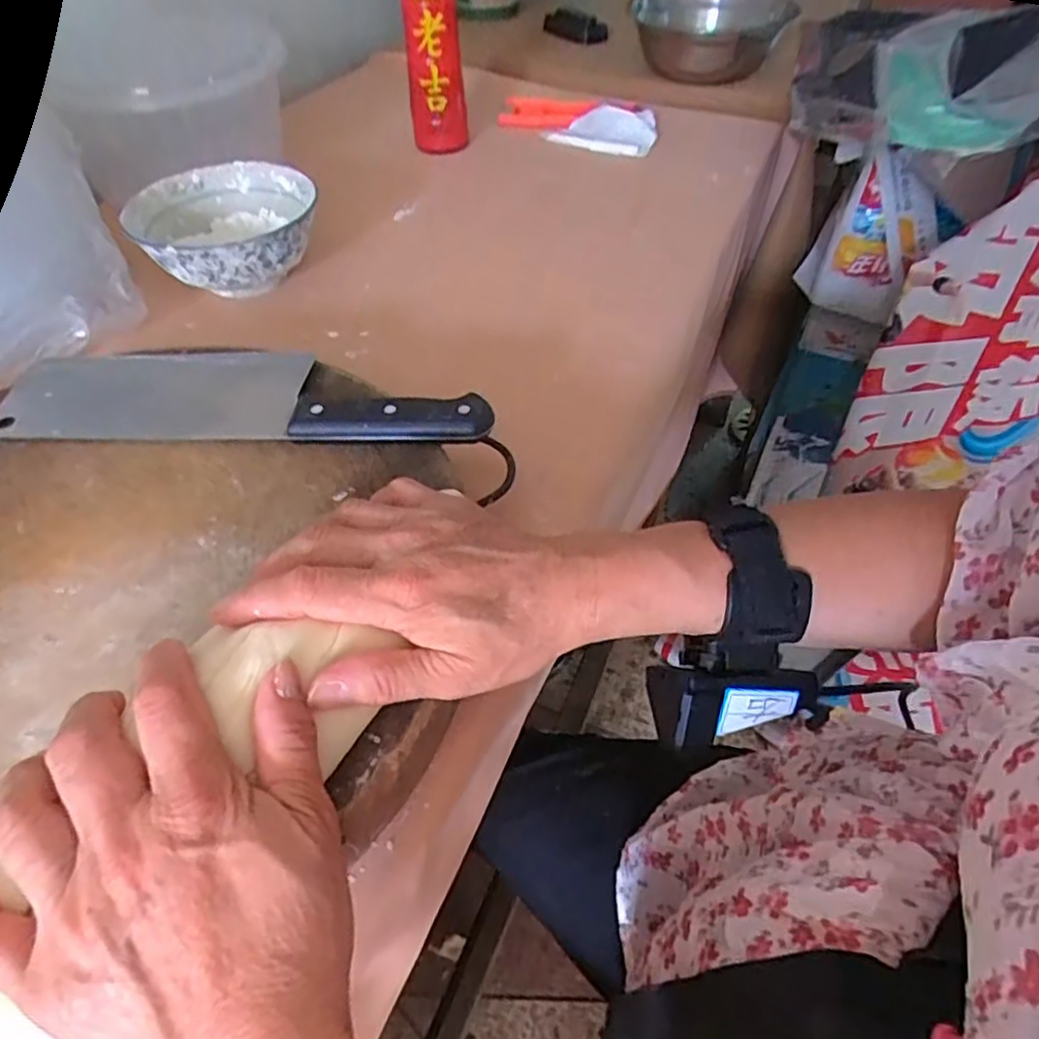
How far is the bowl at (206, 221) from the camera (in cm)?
54.0
